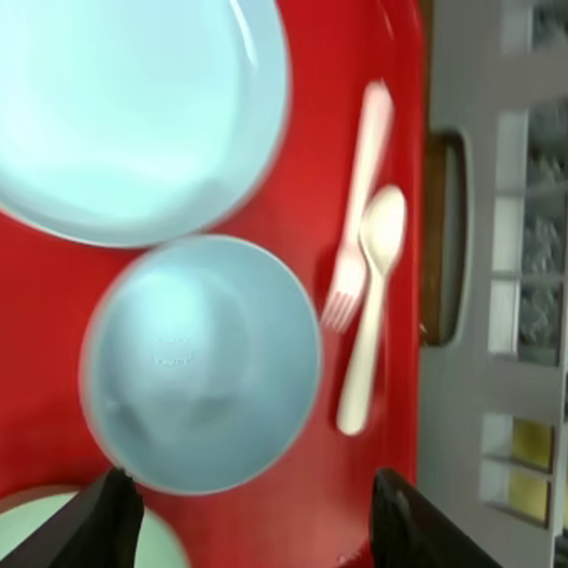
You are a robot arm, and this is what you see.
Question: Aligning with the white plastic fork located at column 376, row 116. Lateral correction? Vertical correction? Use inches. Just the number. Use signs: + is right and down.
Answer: 3.0, -1.1

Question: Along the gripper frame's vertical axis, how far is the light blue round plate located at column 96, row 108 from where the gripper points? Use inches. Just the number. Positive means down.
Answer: -1.7

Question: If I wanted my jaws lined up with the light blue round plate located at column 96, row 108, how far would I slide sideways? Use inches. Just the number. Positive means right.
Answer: -3.0

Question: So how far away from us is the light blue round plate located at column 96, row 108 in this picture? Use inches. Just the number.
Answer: 10.3

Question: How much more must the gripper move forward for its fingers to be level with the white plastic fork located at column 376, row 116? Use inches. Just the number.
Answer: 11.3

